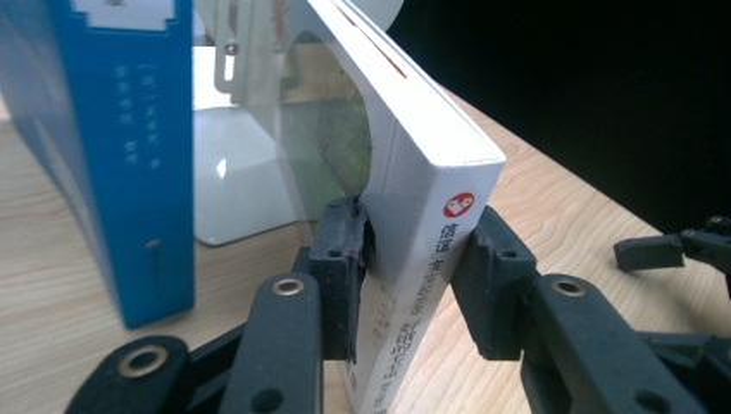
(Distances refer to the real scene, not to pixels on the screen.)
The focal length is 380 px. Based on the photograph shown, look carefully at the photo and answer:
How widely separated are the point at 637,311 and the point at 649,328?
1.3 cm

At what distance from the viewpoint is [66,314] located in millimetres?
149

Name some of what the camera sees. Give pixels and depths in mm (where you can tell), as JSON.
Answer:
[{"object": "white book", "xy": [406, 181]}, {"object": "blue book", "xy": [130, 156], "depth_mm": 104}]

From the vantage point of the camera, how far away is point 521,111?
0.993 meters

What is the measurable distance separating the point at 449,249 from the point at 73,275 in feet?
0.549

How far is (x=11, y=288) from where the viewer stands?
150 mm

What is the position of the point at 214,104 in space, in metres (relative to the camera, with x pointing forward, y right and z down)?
(0.297, -0.121, -0.082)

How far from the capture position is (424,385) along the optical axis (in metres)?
0.172

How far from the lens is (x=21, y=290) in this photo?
0.151 metres

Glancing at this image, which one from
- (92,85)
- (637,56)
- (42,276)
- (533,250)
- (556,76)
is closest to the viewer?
(92,85)

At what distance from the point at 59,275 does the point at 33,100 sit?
2.86 inches

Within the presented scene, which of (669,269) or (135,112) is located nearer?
(135,112)

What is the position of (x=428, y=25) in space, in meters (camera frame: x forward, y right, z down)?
(1.306, 0.217, -0.637)

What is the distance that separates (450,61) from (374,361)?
1.260 meters

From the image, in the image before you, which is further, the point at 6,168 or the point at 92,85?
the point at 6,168

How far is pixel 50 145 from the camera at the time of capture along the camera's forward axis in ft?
0.490

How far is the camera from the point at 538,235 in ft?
0.964

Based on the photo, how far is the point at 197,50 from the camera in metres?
0.361
